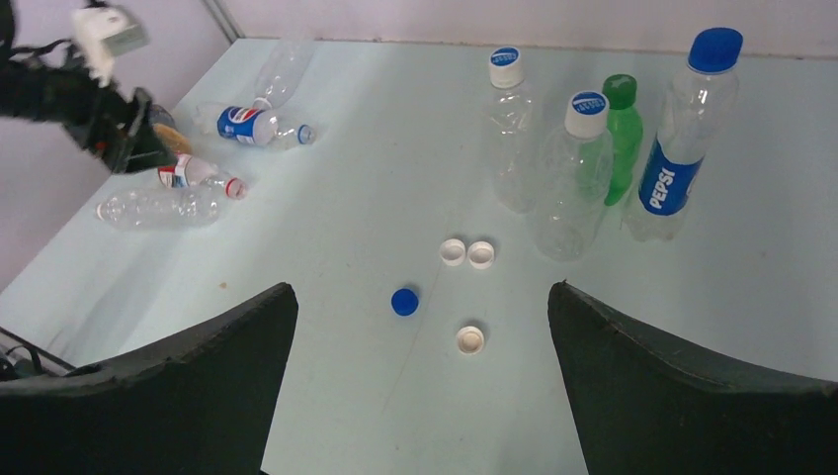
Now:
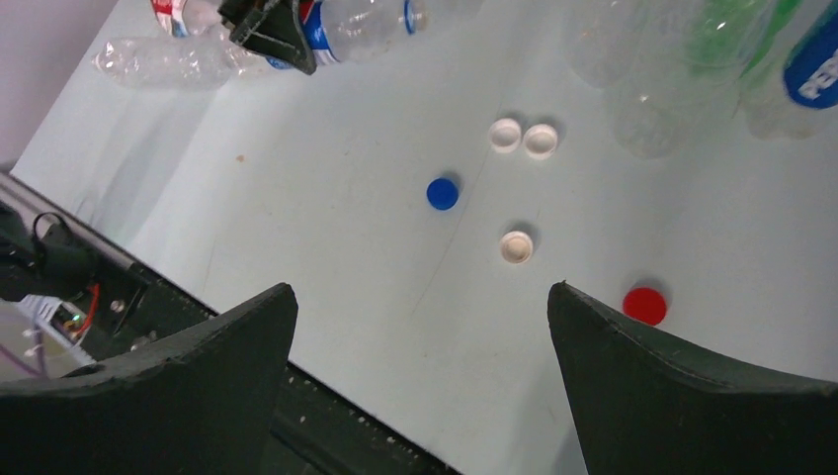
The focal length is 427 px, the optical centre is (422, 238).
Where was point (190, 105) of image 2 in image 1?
[178, 243]
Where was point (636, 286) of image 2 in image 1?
hidden
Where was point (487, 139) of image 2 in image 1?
[439, 255]
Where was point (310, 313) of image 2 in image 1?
[286, 420]
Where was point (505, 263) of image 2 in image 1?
[462, 355]
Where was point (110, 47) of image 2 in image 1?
[114, 198]
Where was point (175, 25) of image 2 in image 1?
[176, 179]
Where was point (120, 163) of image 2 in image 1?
[102, 296]
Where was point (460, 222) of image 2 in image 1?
[421, 324]
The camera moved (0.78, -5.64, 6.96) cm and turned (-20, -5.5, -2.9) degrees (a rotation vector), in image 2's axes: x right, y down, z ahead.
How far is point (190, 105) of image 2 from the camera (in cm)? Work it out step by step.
Match in image 1: (178, 243)
Lens distortion: small
With the camera's turn undone = (178, 243) rotated by (20, 5.5, 2.9) degrees = (221, 80)
Parallax in x = 221 - 190 = 31 px
Pixels from centre = 221 - 422 = -201 px
Depth = (focal length × move right - pixels from centre × move ahead) / parallax = (427 × 0.78 - (-201) × 6.96) / 31 = (333.06 - (-1398.96)) / 31 = 1732.02 / 31 = 55.9 cm
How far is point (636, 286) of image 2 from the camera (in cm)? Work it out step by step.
Match in image 1: hidden, so can't triangulate
Estimated depth ≈ 35.3 cm
